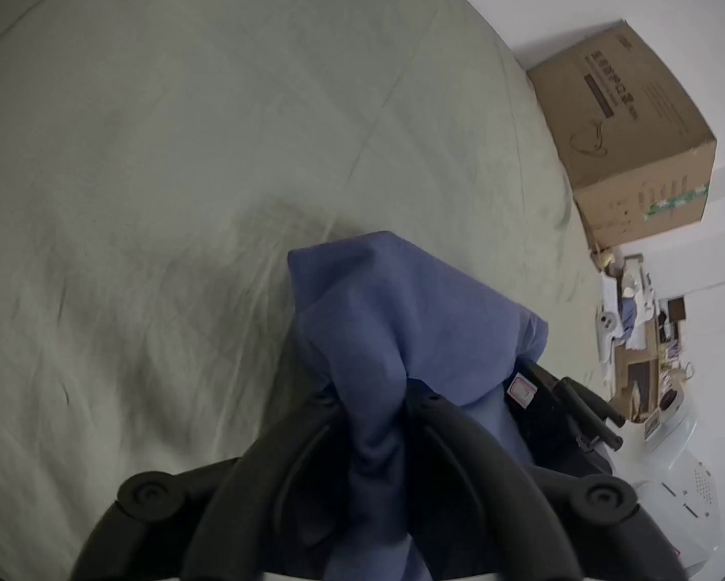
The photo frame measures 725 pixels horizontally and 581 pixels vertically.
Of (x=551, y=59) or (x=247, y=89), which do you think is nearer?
(x=247, y=89)

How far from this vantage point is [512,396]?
0.587ft

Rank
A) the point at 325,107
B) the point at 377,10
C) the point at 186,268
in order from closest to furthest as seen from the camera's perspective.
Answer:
the point at 186,268 < the point at 325,107 < the point at 377,10

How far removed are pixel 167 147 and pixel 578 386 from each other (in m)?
0.268

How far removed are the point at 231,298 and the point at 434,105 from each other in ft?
0.786

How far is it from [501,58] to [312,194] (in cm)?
74.4

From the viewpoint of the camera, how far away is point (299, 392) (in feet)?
0.386

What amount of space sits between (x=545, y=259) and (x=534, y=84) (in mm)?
913

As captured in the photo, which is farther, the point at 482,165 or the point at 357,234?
the point at 482,165

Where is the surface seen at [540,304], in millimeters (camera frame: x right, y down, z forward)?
(206, 21, 298)

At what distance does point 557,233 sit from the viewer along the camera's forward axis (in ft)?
1.335

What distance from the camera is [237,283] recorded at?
0.355 ft

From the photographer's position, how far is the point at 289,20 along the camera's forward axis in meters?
0.137

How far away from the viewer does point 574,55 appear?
1.999ft

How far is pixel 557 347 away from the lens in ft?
1.068

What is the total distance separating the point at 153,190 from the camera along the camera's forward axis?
0.294 ft

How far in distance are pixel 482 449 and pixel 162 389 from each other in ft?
0.339

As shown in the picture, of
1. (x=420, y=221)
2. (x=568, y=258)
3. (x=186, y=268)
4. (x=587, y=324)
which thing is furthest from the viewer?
(x=587, y=324)

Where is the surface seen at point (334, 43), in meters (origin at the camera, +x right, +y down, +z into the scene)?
(-0.024, -0.178, 0.160)

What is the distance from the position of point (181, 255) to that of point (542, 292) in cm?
35.4

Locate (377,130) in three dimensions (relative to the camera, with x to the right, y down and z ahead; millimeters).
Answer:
(9, -104, 171)

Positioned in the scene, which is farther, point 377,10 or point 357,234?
point 377,10

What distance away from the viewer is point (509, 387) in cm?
18.2
